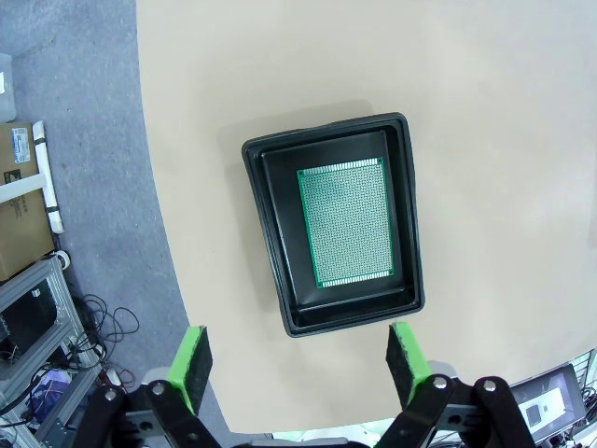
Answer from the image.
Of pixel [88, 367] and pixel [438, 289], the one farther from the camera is pixel [88, 367].
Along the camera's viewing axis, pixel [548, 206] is 12 inches out.
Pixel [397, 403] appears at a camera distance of 15 inches.
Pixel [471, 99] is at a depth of 11 inches.
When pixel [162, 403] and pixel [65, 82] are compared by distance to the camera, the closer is pixel [162, 403].
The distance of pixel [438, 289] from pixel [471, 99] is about 8 inches.
